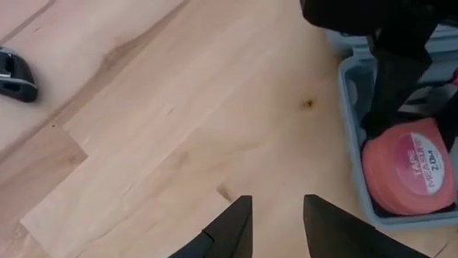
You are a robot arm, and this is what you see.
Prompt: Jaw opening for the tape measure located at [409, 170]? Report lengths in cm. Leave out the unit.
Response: 6

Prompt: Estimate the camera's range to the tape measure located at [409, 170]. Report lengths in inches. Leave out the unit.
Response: 7

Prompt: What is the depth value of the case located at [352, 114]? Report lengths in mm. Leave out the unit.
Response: 209

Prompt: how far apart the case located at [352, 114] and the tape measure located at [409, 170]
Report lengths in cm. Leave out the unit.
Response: 6

